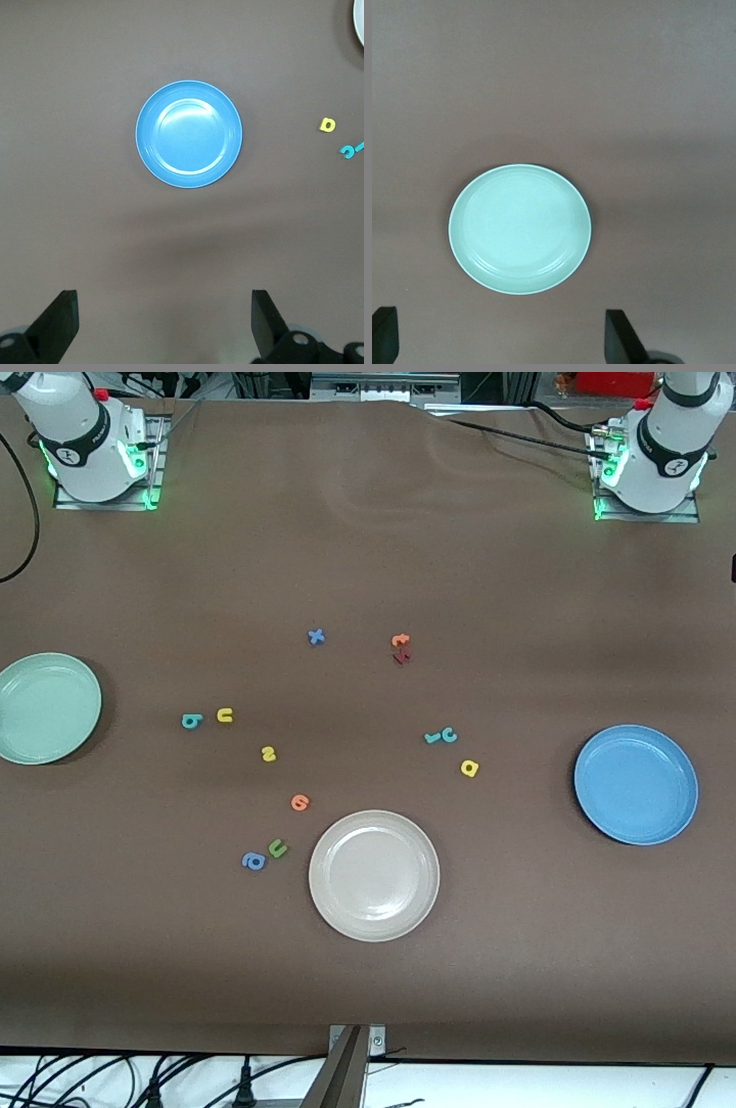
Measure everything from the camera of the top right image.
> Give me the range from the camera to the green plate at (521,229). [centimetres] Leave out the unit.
50.8
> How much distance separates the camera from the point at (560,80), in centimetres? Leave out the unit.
45.9
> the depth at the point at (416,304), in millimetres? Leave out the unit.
532
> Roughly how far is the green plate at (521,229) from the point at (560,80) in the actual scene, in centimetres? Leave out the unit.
21.2
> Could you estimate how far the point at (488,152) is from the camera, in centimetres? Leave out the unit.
47.6
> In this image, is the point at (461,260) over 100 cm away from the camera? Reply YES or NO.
NO
